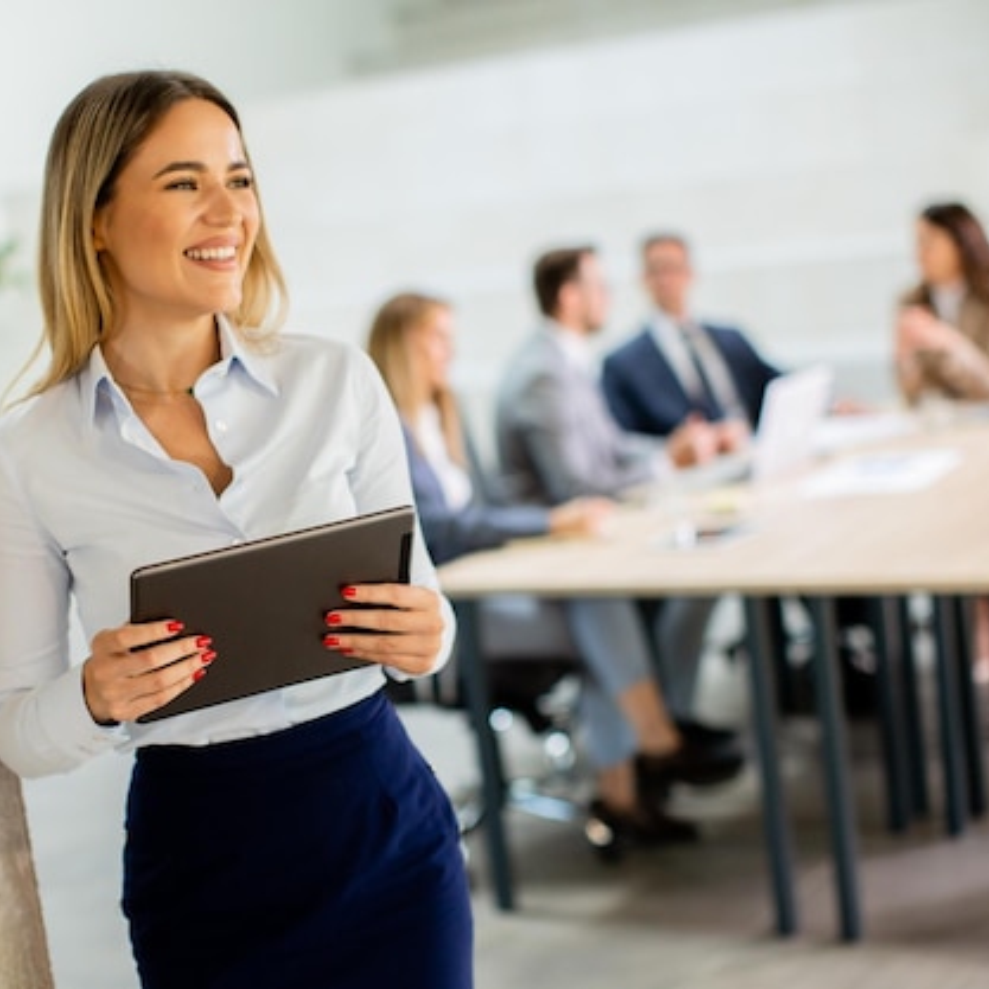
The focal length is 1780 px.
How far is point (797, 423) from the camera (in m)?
4.723
